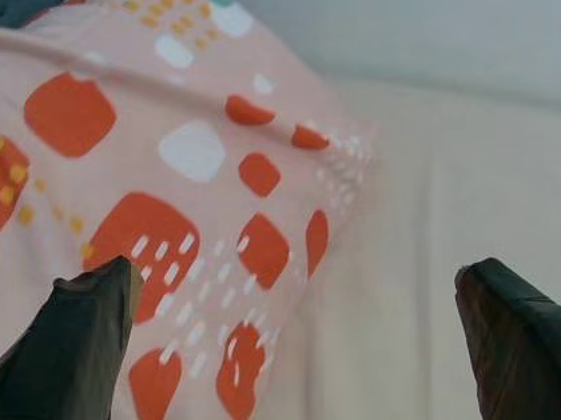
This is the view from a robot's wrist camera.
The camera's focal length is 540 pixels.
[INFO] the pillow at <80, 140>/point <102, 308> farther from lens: pillow at <80, 140>
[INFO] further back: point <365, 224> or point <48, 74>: point <365, 224>
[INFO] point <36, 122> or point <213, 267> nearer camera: point <36, 122>
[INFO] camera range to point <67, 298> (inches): 3
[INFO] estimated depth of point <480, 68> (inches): 32
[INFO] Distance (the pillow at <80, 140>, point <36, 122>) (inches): 1
